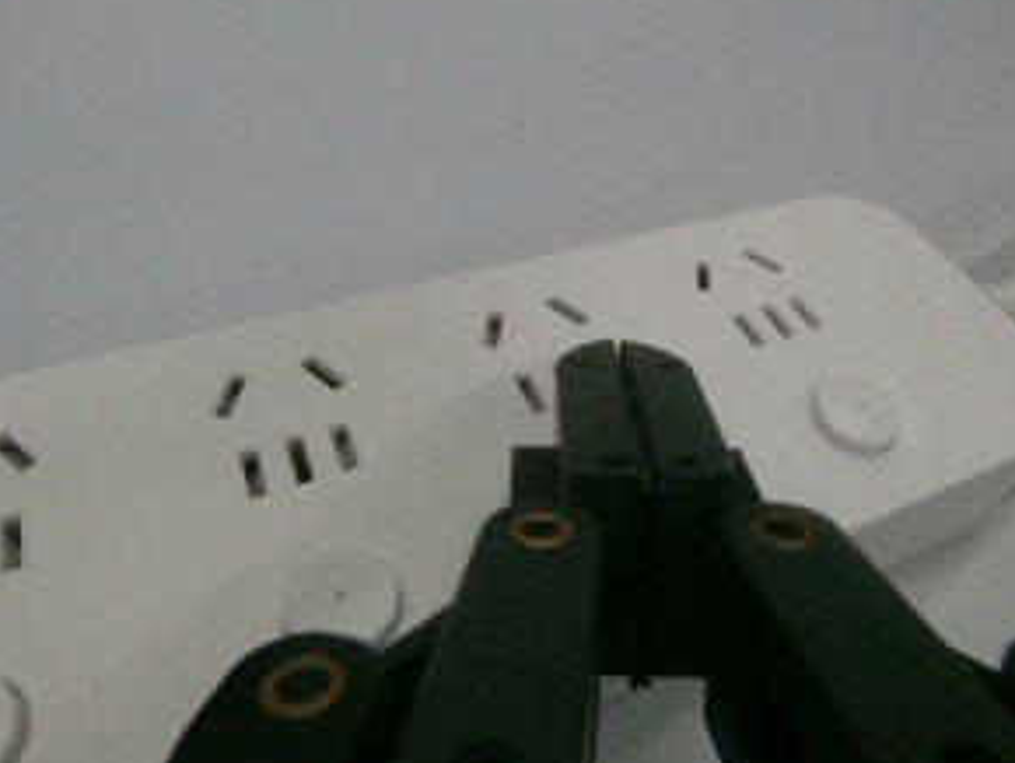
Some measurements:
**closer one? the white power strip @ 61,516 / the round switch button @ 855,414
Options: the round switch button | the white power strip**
the white power strip

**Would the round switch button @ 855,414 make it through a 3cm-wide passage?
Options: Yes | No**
Yes

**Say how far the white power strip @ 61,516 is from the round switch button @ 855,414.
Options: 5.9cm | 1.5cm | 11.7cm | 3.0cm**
11.7cm

